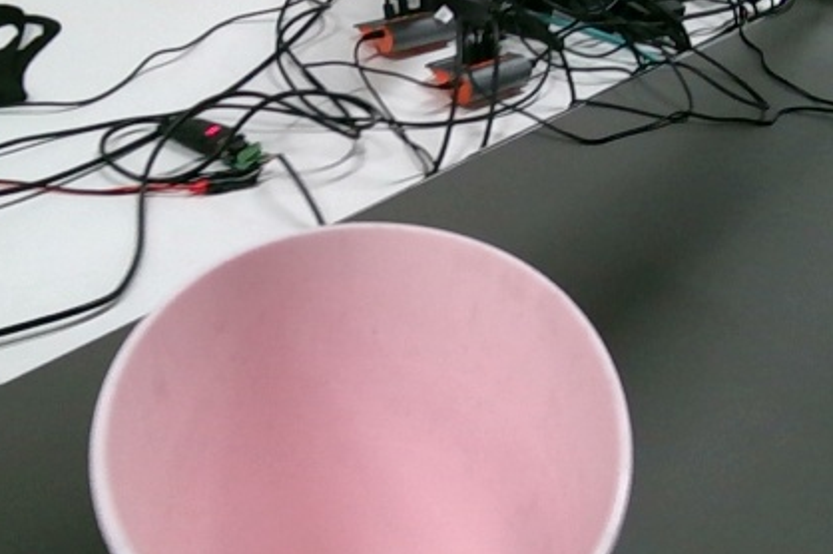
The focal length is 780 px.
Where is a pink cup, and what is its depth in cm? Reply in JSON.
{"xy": [361, 463], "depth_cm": 16.1}
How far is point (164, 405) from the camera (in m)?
0.114
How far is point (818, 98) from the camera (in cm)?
87.7
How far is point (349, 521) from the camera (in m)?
0.169
